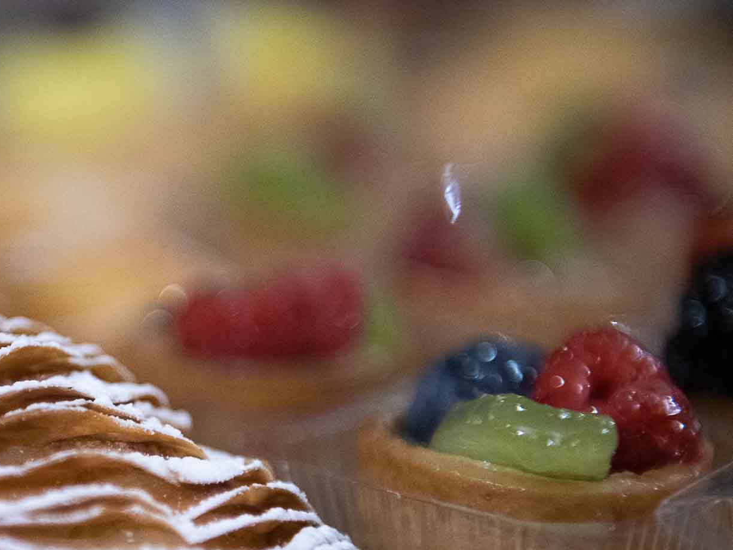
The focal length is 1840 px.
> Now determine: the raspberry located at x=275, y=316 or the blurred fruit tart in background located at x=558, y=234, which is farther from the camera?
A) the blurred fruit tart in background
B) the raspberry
A
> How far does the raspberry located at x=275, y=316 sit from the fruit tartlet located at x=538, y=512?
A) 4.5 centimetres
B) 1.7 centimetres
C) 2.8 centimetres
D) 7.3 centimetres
D
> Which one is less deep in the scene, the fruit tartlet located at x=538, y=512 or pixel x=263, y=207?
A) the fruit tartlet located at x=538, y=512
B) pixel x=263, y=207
A
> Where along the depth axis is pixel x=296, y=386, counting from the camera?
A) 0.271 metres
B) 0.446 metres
A
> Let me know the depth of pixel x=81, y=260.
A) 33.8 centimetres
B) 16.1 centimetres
A
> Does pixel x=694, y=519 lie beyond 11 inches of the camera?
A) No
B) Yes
A
